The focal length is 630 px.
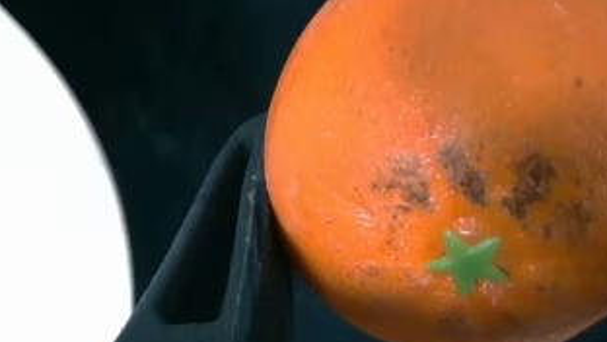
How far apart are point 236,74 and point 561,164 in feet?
0.43

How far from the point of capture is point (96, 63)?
18.6cm

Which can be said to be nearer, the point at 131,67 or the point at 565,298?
the point at 565,298

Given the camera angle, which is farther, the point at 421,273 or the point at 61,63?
the point at 61,63

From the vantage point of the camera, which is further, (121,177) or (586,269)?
(121,177)

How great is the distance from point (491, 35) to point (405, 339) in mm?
45

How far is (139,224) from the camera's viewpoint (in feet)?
0.64

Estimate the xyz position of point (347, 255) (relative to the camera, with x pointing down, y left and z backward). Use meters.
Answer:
(0.011, -0.006, -0.085)

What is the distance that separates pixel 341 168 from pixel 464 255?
0.02 m

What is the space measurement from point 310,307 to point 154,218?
0.06 meters

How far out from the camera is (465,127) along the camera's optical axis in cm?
7.5

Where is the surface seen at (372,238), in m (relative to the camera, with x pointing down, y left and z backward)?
(0.009, -0.009, -0.082)

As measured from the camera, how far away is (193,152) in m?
0.19

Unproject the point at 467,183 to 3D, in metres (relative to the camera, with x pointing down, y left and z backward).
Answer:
(0.002, -0.020, -0.075)

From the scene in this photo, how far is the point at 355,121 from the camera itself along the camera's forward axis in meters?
0.08

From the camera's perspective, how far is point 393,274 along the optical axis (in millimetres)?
83

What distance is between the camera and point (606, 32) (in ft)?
0.26

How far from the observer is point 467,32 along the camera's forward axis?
0.257 feet

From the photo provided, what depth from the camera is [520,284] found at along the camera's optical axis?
0.263 ft

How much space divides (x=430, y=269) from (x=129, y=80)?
13.1cm
